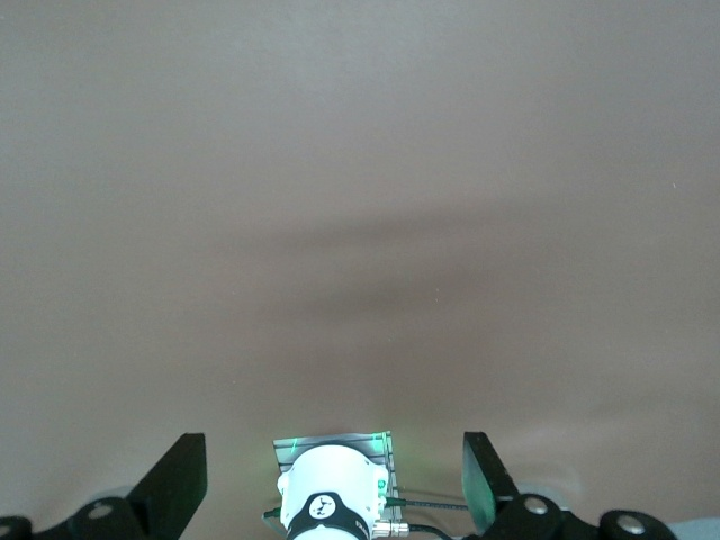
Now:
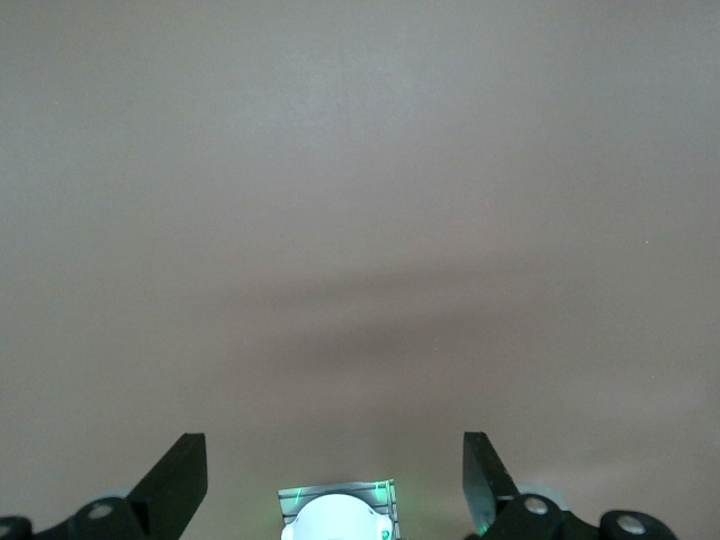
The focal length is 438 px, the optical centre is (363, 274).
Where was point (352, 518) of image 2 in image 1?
[348, 468]
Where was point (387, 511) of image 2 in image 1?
[384, 461]
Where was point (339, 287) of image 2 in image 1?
[333, 234]
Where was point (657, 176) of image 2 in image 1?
[694, 110]
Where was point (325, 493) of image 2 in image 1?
[321, 443]
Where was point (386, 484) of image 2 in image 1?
[383, 435]
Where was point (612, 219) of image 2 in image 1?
[637, 161]
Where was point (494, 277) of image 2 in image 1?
[502, 224]
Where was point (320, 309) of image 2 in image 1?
[313, 258]
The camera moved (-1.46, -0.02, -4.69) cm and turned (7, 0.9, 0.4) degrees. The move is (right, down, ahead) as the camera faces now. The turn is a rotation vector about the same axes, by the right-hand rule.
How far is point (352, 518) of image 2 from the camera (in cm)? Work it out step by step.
In image 1: (348, 468)
Lens distortion: small
Corrected for the turn = (348, 468) rotated by (-7, -0.9, -0.4) degrees = (342, 536)
Disparity in y = 536 - 518 = 18 px
Pixels from centre = 536 - 274 = 262 px
Depth = (focal length × move down - pixels from centre × move ahead) / disparity = (438 × (-0.02) - 262 × (-4.69)) / 18 = (-8.76 - (-1228.78)) / 18 = 1220.02 / 18 = 67.8 cm
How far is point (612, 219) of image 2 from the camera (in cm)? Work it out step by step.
In image 1: (637, 161)
Lens distortion: small
Corrected for the turn = (637, 161) rotated by (-7, -0.9, -0.4) degrees = (621, 216)
Disparity in x = 621 - 612 = 9 px, too small to triangulate
Estimated depth ≈ 62.6 cm
